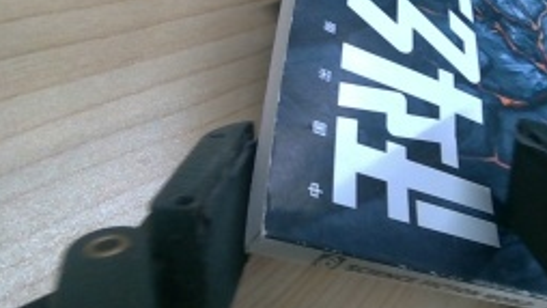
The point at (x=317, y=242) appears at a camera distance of 7.1 centimeters.
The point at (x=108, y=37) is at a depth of 14.1 centimeters.
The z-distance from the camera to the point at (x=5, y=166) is 11.7 centimeters.
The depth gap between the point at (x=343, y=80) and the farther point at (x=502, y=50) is 3.8 centimeters.
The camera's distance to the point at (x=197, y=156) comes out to 8.3 centimeters.
